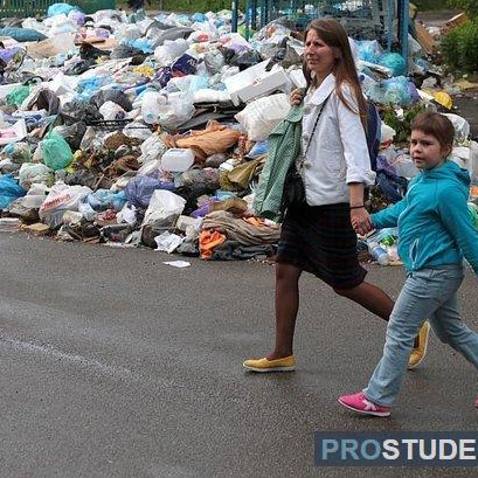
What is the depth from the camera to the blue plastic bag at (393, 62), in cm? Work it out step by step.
Edge pixels: (377, 62), (406, 62)
True span across the view ≈ 34.4 cm
Apparent span = 406 − 377 = 29 px
Focal length ≈ 1220 px
Depth = focal length × true span / apparent span = 1220 × 34.4 / 29 = 1447.2 cm
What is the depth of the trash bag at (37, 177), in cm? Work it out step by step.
Edge pixels: (17, 177), (54, 177)
True span across the view ≈ 32.9 cm
Apparent span = 54 − 17 = 37 px
Depth = focal length × true span / apparent span = 1220 × 32.9 / 37 = 1084.8 cm
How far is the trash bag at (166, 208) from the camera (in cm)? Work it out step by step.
Edge pixels: (146, 208), (184, 208)
True span across the view ≈ 29.9 cm
Apparent span = 184 − 146 = 38 px
Depth = focal length × true span / apparent span = 1220 × 29.9 / 38 = 959.9 cm
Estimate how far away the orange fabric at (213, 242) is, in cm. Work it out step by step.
Edge pixels: (209, 229), (209, 259)
True span across the view ≈ 22.4 cm
Apparent span = 259 − 229 = 30 px
Depth = focal length × true span / apparent span = 1220 × 22.4 / 30 = 910.9 cm
